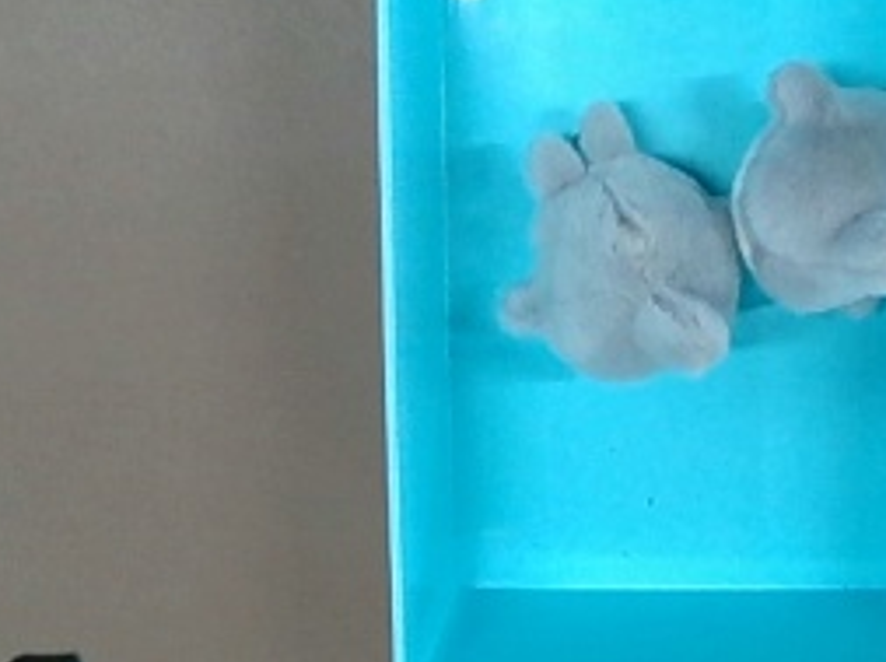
(1) Teleop here, how wide is the small white plush toy at [635, 292] so I can set the jaws? Answer in a sentence.
Solution: To grasp the small white plush toy at [635, 292], the gripper must open about 8.3 cm.
(2) Which is farther out, the small white plush toy at [635, 292] or the blue container? Answer in a sentence.
Solution: Seen from the camera, of the small white plush toy at [635, 292] and the blue container the further one is the blue container.
